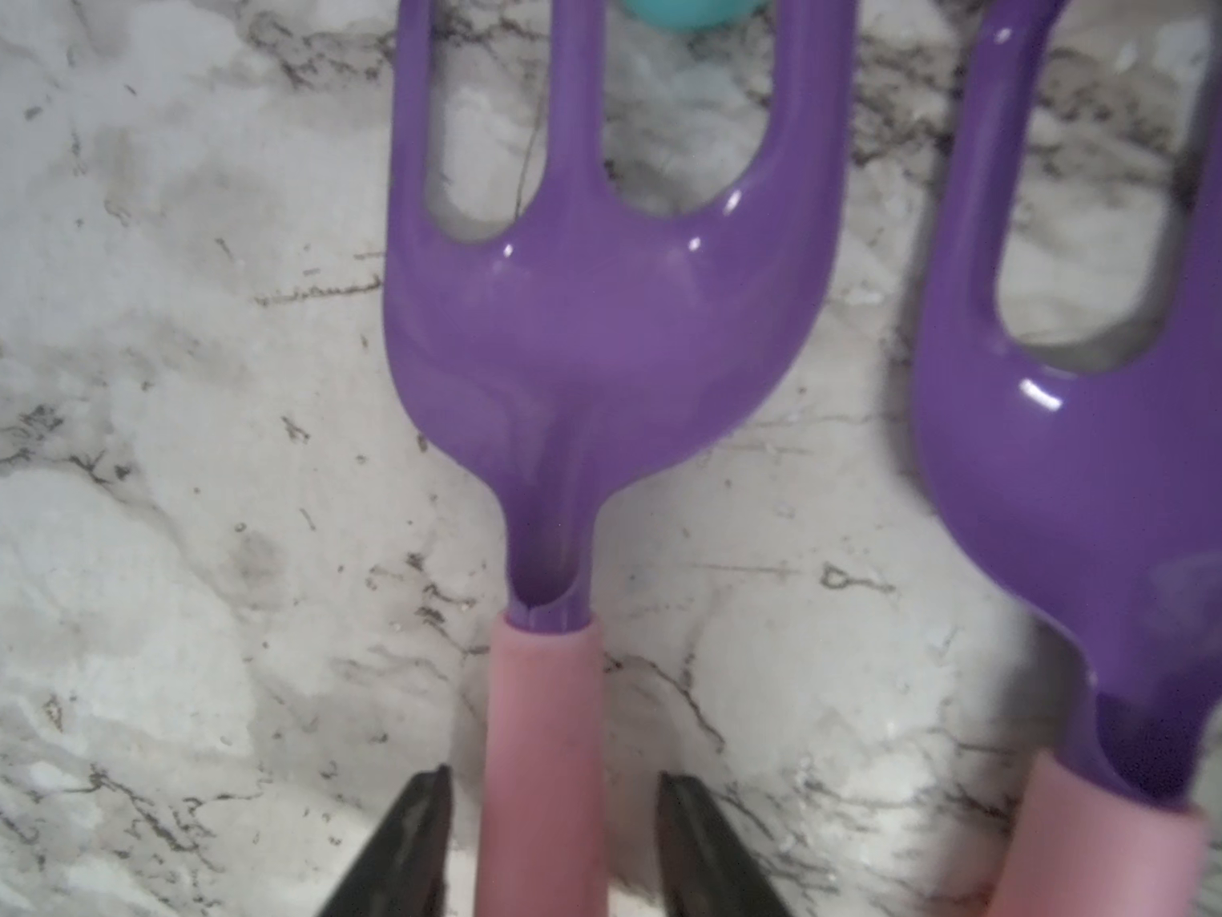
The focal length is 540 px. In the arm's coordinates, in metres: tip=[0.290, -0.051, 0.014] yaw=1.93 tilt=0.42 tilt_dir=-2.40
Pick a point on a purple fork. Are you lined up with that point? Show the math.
Purple fork: at (605, 349)
Spot straight below the gripper: (549, 794)
Gap right in the picture ≈ 0.009 m
Gap up in the picture ≈ 0.072 m
Picture right, in the arm's axes = (cos(yaw), sin(yaw)) = (cos(1.93), sin(1.93)) = (-0.352, 0.936)
Picture up, in the arm's axes = (-sin(yaw), cos(yaw)) = (-0.936, -0.352)
Move = gap right * picture right + gap up * picture up = 0.009 * (-0.352, 0.936) + 0.072 * (-0.936, -0.352) = (-0.071, -0.017) m
Target = tip + move = (0.290, -0.051) + (-0.071, -0.017) = (0.219, -0.068) m
Distance to move = sqrt((-0.071)^2 + (-0.017)^2) = 0.073 m
Lined up (within 0.02 m)? 0.073 >= 0.02, so no
